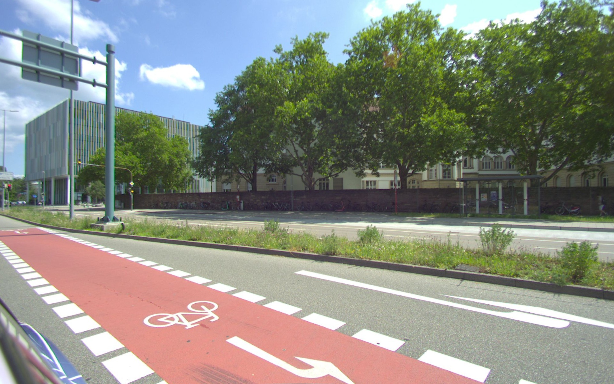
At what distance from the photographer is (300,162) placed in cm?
3600

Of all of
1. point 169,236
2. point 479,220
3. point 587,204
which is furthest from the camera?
point 587,204

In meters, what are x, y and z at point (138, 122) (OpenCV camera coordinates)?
(-26.86, -10.92, 52.44)

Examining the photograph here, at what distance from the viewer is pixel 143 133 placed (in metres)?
52.6

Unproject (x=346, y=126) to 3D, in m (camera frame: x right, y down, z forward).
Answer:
(3.50, -4.91, 25.20)

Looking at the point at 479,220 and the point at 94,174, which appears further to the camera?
the point at 94,174

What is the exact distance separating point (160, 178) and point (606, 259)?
64767 mm

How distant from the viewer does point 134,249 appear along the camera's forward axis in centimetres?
877

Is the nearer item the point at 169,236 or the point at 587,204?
the point at 169,236

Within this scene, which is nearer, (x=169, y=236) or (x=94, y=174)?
(x=169, y=236)

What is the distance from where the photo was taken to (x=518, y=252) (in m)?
6.43

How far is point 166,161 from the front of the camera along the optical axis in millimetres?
50465

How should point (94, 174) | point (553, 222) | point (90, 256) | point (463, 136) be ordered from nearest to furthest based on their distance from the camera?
1. point (90, 256)
2. point (553, 222)
3. point (463, 136)
4. point (94, 174)

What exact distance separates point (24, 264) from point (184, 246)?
3.49m

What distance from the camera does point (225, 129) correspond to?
118 ft

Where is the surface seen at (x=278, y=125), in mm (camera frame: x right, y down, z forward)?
(-1958, -5218, 26382)

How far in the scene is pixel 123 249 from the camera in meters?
8.81

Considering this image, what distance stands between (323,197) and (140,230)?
23.5m

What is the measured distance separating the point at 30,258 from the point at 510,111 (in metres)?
26.2

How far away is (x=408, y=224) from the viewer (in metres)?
19.6

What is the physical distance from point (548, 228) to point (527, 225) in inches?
33.5

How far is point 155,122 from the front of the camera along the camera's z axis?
53.6 meters

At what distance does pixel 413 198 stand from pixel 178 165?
132ft
